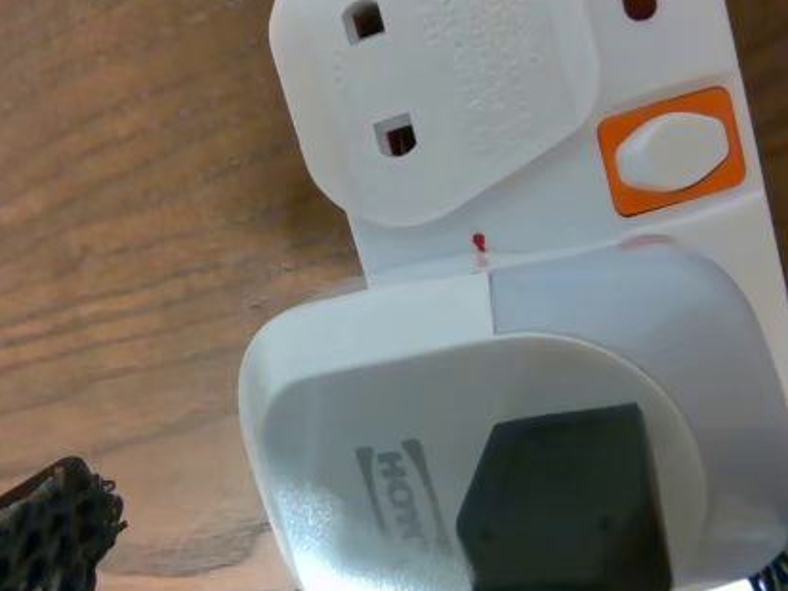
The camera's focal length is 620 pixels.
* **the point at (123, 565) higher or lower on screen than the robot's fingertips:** lower
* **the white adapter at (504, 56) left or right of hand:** right
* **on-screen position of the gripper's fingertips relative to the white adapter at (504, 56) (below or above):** below
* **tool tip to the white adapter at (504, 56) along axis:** 1 inch
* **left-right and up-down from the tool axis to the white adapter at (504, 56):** 1.7 cm to the right, then 6.1 cm up
